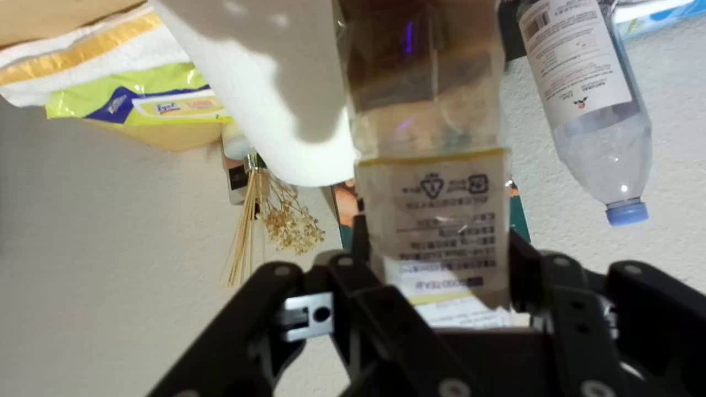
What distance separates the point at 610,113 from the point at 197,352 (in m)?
0.344

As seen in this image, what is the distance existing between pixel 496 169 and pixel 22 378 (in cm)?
97.9

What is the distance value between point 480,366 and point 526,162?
0.556 meters

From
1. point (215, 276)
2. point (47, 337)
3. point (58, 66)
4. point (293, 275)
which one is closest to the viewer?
point (293, 275)

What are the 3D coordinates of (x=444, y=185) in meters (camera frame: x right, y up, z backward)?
(0.028, 0.004, -0.127)

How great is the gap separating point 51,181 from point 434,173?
0.924m

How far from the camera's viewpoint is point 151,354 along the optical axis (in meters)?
0.684

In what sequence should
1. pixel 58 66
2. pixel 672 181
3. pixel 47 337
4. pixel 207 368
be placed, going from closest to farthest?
pixel 207 368
pixel 58 66
pixel 672 181
pixel 47 337

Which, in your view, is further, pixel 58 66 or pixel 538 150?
pixel 538 150

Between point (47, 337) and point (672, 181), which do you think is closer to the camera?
point (672, 181)

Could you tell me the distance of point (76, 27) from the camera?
0.356m

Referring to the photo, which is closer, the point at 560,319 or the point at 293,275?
the point at 560,319

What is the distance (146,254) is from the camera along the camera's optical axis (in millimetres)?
714

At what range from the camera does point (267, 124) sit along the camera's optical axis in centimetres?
29.1

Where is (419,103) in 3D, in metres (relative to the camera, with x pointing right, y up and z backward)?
(0.020, 0.030, -0.127)

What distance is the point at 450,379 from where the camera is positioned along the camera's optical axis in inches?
2.82

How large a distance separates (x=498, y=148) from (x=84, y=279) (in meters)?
0.842

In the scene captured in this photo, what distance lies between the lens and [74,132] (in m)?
0.802

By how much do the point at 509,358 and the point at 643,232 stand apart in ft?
1.813

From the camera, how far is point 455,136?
0.126 metres

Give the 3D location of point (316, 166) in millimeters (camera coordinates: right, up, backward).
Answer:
(-34, 29, -355)

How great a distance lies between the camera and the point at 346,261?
0.406 ft

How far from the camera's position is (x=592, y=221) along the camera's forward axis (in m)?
0.546
